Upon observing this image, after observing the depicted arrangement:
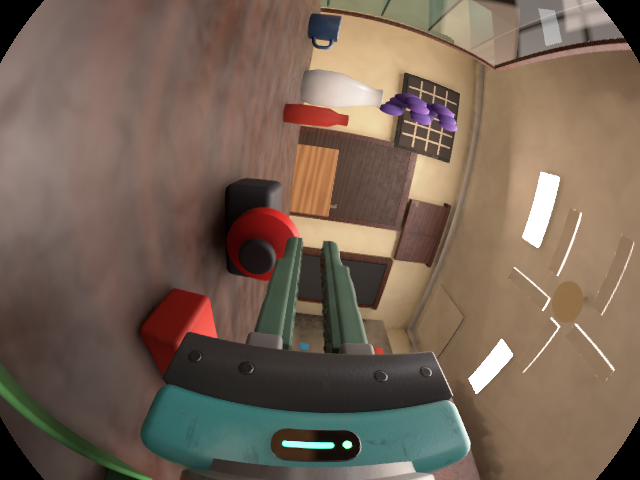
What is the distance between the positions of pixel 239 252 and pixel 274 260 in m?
0.029

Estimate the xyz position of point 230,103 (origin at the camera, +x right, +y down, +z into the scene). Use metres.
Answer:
(-0.079, -0.120, 0.158)

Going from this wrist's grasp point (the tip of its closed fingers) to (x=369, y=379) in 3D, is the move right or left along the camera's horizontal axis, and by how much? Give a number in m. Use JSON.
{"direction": "right", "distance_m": 0.020}

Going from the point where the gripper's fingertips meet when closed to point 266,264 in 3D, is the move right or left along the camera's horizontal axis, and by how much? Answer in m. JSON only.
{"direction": "left", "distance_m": 0.037}

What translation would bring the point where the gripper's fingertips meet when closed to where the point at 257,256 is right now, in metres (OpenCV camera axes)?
(-0.043, 0.006, 0.001)

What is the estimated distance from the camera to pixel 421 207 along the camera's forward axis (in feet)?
8.939

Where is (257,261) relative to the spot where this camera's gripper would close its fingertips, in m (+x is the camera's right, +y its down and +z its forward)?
(-0.044, 0.010, 0.003)

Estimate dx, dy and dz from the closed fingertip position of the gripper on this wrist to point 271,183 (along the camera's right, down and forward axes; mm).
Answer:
(-42, -63, 44)

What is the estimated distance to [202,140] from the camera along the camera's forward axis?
132mm

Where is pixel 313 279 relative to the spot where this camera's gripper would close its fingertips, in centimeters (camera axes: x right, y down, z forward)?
(-8.9, 57.0, 301.5)

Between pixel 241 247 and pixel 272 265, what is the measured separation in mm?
29

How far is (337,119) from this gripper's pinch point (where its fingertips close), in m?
0.335

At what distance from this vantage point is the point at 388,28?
184.2cm

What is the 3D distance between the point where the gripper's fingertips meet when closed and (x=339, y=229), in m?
2.829

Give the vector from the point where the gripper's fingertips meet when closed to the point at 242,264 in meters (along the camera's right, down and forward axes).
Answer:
(-0.057, 0.013, 0.005)

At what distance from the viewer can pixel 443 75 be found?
2070 millimetres

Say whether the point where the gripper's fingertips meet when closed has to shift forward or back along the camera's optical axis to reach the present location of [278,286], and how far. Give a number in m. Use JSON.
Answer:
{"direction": "back", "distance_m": 0.065}

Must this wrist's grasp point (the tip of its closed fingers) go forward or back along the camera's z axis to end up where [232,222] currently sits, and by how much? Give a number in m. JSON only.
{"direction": "forward", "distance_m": 0.032}

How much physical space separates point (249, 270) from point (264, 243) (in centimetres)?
2.8

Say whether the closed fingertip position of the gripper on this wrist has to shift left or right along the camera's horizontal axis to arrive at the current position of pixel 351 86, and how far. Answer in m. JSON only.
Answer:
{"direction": "right", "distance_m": 0.096}
